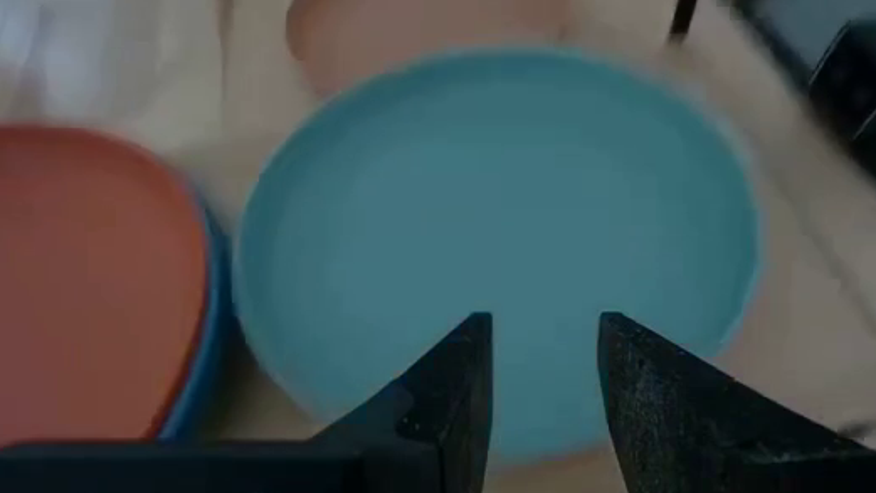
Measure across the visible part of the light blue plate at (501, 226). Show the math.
Actual size ≈ 18.5 cm
Edges: (252, 190), (744, 307)
Apparent size = sqrt((744 - 252)^2 + (307 - 190)^2) = 506 px
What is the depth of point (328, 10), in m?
0.39
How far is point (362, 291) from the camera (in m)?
0.22
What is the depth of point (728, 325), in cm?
18.1
